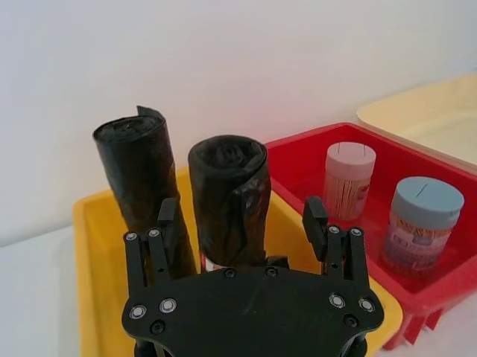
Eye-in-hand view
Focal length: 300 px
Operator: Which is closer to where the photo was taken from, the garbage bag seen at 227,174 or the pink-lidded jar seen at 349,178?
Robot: The garbage bag.
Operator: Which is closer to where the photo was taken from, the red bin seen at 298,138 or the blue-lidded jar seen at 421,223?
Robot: The blue-lidded jar.
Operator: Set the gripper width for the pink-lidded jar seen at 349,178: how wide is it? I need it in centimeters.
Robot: ~4.5 cm.
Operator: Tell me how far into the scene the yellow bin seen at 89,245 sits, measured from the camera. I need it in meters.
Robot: ~0.249 m.
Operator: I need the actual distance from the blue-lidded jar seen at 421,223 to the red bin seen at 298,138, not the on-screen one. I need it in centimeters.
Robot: ~18.7 cm.
